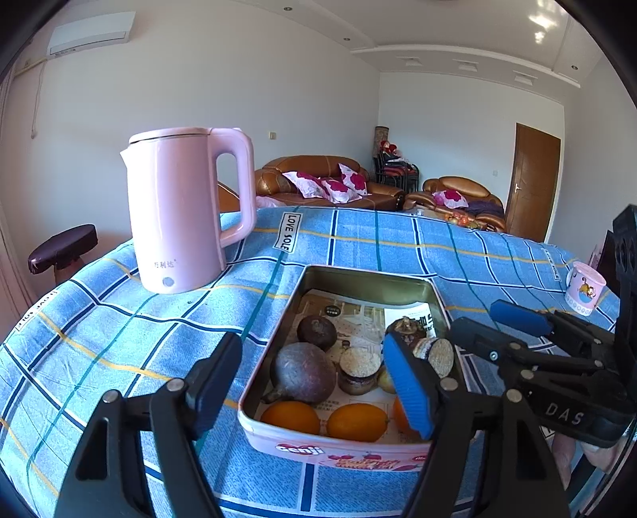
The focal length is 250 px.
What's the distance from my viewpoint to the spot at pixel (354,122)?
A. 1.73m
B. 3.42m
C. 0.88m
D. 6.75m
=> B
What's the distance from my viewpoint to the spot at pixel (478,191)?
A. 2.94m
B. 1.58m
C. 5.49m
D. 10.25m
=> A
What's the distance from my viewpoint to the spot at pixel (323,126)?
A. 6.24m
B. 1.40m
C. 2.96m
=> C
What's the distance from my viewpoint to the spot at pixel (139,386)?
A. 0.15m
B. 0.28m
=> A
What's the distance from my viewpoint to the spot at pixel (219,430)?
A. 0.14m
B. 0.07m
=> A
